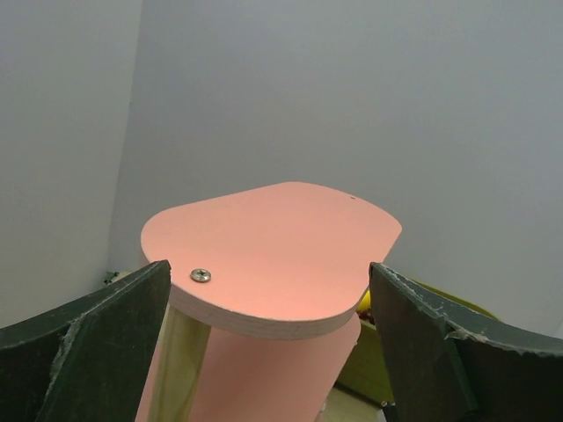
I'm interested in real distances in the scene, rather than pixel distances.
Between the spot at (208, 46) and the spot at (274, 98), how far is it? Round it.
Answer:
About 16 centimetres
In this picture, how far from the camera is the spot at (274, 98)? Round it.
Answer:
About 70 centimetres
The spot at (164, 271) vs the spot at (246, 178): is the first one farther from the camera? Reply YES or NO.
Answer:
NO
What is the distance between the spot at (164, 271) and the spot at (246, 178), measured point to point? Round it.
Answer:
About 63 centimetres
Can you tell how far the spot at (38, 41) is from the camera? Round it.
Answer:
About 40 centimetres
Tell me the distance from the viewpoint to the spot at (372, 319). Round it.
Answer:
About 73 centimetres
